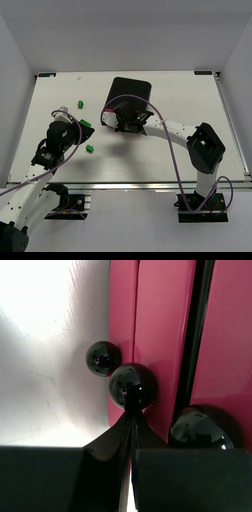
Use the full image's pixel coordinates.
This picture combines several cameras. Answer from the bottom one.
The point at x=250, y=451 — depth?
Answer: about 8 cm
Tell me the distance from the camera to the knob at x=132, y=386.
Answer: about 12 cm
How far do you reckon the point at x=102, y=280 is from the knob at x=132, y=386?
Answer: about 12 cm
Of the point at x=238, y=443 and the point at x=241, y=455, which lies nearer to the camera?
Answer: the point at x=241, y=455
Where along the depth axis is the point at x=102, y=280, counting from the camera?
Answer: about 19 cm
